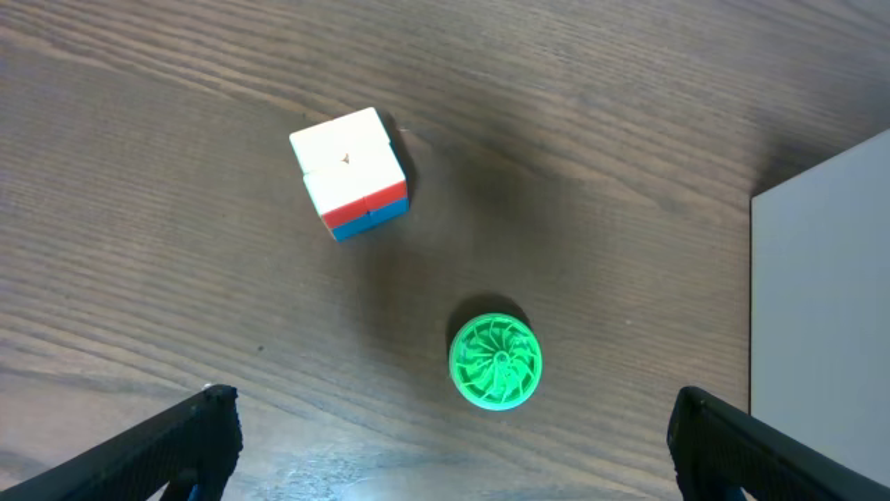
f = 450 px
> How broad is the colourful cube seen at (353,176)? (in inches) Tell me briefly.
The true width of the colourful cube seen at (353,176) is 1.9 in.
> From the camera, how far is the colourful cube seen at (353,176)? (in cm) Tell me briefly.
The distance from the camera to the colourful cube seen at (353,176) is 23.7 cm.
